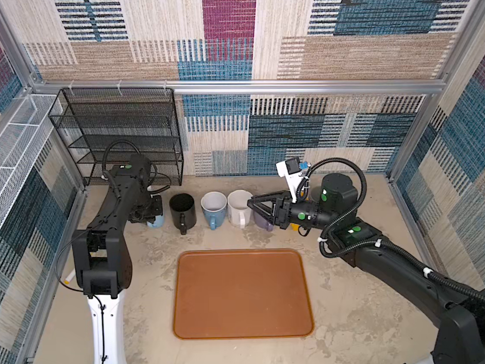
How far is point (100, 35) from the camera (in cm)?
85.8
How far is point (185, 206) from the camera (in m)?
1.03
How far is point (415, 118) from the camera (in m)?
1.08
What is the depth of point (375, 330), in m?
0.87
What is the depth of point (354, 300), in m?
0.93
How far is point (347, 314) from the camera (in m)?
0.90
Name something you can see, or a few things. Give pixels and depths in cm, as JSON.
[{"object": "black mug", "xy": [182, 207], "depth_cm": 102.1}, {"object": "brown serving tray", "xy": [246, 293], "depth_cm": 94.0}]
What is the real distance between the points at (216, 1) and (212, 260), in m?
0.71
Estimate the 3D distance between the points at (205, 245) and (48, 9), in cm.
75.6
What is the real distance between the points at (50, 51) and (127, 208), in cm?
53.2
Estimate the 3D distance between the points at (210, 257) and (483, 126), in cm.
81.4
